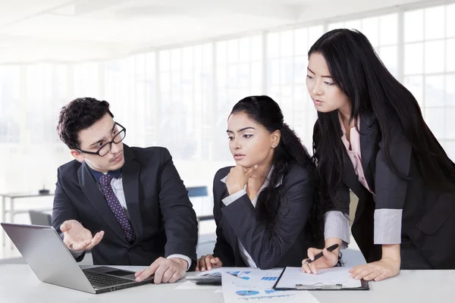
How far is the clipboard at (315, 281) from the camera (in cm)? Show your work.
Edge pixels: (274, 283), (368, 283)
Actual span ≈ 31.7 cm
Span in the image = 368 - 274 = 94 px
Focal length ≈ 1010 px
Distance from the camera = focal length · actual span / span in the image = 1010 · 31.7 / 94 = 340.6 cm
